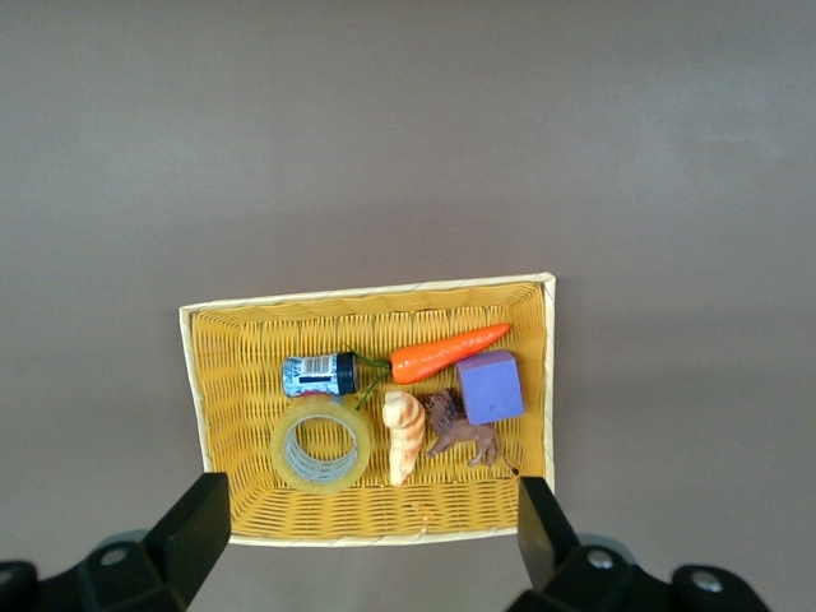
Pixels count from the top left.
Aligning the TCP with the tape roll requires a shift to the left.
From the end effector fingertips to the purple cube it is 0.371 m.
Only counting the approach direction, the tape roll is forward of the fingertip plane by 0.381 m.
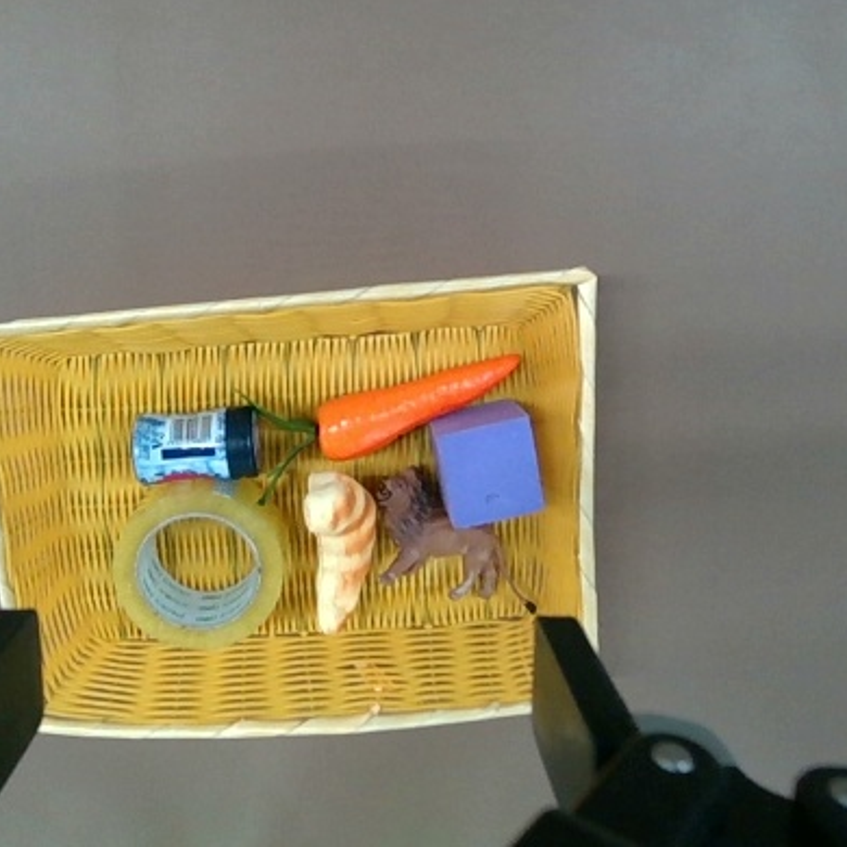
Aligning the TCP with the carrot located at (361, 422) requires a shift to the right.
From the end effector fingertips to the purple cube it is 0.371 m.
Only counting the approach direction, the carrot located at (361, 422) is forward of the fingertip plane by 0.382 m.
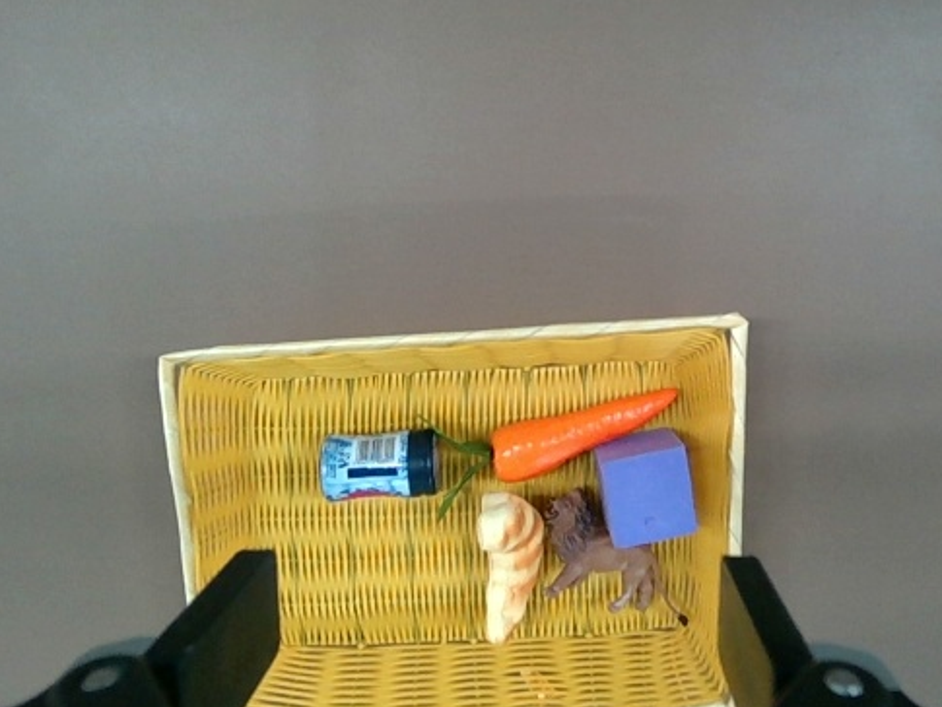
Aligning the TCP with the purple cube requires a shift to the right.
From the end effector fingertips to the carrot located at (527, 449) it is 0.373 m.
Only counting the approach direction, the purple cube is forward of the fingertip plane by 0.339 m.
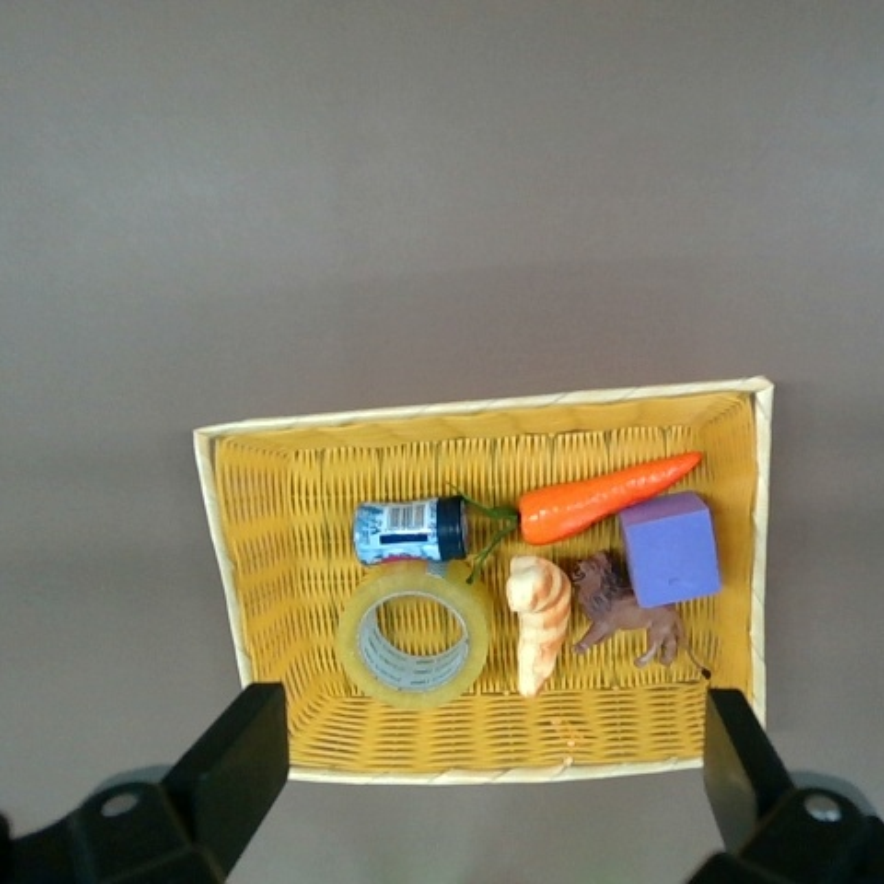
Aligning the TCP with the purple cube requires a shift to the right.
From the end effector fingertips to the tape roll it is 0.409 m.
Only counting the approach direction, the purple cube is forward of the fingertip plane by 0.328 m.
